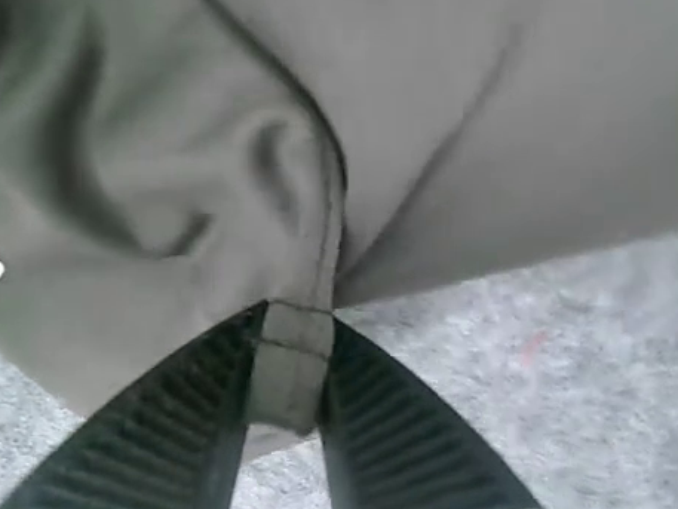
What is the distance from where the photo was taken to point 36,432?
0.659 feet

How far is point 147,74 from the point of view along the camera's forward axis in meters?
0.13

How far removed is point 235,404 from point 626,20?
0.09m

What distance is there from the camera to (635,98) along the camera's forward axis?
0.12 meters

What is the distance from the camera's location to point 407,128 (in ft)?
0.42

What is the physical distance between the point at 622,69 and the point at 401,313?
0.256 feet

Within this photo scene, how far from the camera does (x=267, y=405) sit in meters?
0.11

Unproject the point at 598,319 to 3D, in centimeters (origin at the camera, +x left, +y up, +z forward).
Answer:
(-6.4, -1.6, 16.8)

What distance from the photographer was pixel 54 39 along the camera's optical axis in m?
0.13

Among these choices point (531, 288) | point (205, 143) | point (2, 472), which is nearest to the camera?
point (205, 143)

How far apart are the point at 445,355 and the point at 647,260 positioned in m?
0.05

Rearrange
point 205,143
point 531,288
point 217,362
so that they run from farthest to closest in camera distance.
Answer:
point 531,288 → point 205,143 → point 217,362

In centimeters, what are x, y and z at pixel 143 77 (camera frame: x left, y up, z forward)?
(3.9, 3.5, 13.0)

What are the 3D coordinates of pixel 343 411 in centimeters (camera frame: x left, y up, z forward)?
(-0.1, -2.4, 10.4)

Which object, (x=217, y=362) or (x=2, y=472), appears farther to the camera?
(x=2, y=472)

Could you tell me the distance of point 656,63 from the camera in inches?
4.74

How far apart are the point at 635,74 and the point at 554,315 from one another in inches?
2.63

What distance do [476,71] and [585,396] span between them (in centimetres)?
10.2

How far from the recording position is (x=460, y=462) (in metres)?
0.09

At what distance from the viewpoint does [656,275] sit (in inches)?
6.29

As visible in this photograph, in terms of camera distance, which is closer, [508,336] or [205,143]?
[205,143]

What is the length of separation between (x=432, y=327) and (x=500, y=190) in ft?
0.16

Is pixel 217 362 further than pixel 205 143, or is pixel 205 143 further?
pixel 205 143
